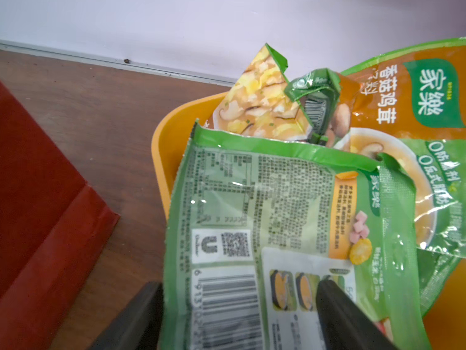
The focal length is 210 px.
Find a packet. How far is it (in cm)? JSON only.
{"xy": [434, 107], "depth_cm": 13.8}
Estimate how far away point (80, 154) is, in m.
0.25
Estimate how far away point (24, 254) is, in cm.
11.0
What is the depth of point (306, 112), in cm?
15.7
